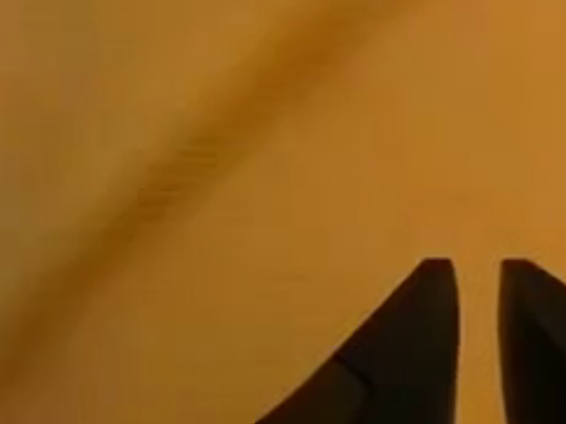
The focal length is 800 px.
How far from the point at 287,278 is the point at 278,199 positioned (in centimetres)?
1.4

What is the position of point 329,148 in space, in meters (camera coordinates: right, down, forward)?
(0.009, -0.012, 0.144)

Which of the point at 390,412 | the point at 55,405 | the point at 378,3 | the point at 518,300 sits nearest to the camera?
the point at 390,412

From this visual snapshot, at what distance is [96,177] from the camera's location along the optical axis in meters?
0.131

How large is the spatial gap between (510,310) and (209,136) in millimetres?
65

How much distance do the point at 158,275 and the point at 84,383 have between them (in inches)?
0.75

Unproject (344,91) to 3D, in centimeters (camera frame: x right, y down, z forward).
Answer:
(1.2, -2.2, 14.5)

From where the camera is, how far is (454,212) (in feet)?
0.497

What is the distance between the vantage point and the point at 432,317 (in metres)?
0.084

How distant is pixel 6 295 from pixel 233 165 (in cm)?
4.0

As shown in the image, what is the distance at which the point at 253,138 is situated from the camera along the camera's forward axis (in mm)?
139

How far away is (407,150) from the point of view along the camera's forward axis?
14.9 cm

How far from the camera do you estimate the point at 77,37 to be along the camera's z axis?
13.1cm

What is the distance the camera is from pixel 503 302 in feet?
0.309

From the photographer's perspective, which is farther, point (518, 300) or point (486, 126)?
point (486, 126)

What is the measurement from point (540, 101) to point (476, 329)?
0.162ft

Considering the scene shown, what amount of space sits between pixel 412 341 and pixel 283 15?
0.081m

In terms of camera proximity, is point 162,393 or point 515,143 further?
point 515,143

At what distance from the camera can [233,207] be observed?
138 millimetres

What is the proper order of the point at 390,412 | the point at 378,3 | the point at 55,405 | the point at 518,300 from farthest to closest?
the point at 378,3 > the point at 55,405 > the point at 518,300 > the point at 390,412

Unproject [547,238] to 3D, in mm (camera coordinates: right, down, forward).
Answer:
(55, 6, 158)

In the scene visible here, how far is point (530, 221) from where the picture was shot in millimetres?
157

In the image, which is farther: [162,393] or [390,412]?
[162,393]
